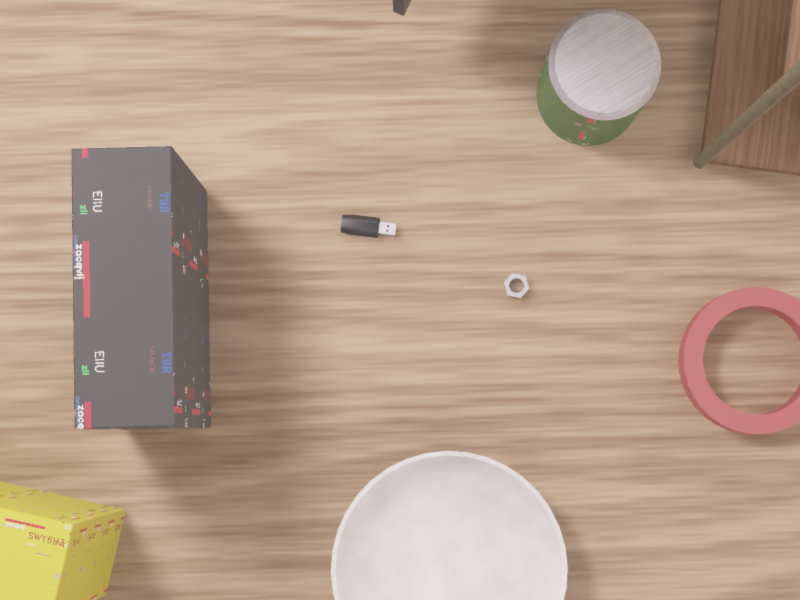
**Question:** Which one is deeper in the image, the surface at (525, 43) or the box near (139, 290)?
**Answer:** surface at (525, 43)

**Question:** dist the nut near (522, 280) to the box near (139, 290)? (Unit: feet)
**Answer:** 1.0

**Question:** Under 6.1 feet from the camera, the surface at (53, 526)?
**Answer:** yes

